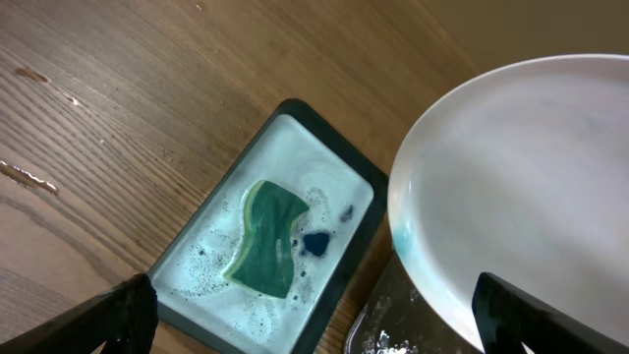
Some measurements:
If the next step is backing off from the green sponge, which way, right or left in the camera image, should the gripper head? right
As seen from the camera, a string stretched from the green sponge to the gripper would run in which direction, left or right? right
